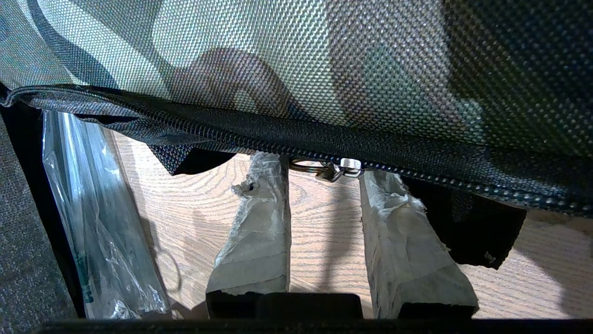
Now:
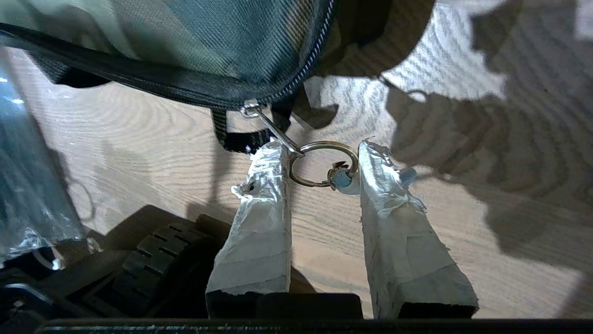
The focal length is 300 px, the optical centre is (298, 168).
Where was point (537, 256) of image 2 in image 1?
out of view
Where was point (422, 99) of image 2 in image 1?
out of view
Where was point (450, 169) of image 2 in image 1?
out of view
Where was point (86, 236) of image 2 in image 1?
[171, 308]
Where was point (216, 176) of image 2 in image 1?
[331, 258]
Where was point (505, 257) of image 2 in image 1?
out of view
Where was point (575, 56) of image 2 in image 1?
out of view
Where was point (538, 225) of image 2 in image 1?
out of view
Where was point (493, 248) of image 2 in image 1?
out of view
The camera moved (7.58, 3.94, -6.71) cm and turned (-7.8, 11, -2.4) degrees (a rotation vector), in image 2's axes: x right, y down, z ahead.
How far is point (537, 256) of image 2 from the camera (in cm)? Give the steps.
Same point in image 1: out of view, so can't triangulate
Depth ≈ 26.6 cm
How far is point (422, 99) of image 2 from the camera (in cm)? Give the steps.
Same point in image 1: out of view, so can't triangulate
Depth ≈ 25.2 cm
